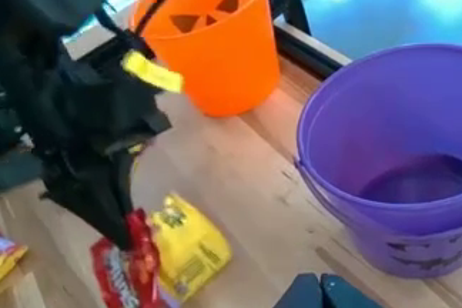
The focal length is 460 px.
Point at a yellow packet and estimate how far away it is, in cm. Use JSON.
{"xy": [193, 247], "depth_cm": 39.2}
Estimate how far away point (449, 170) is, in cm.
38.3
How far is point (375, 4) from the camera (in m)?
2.10
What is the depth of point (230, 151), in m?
0.49
